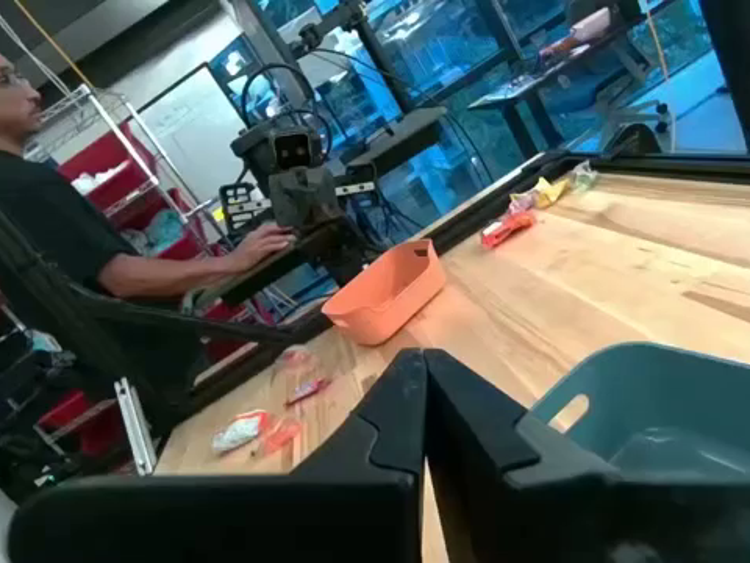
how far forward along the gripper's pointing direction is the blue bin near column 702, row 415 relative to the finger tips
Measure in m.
I'd say 0.120 meters.
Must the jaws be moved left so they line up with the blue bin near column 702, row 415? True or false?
false
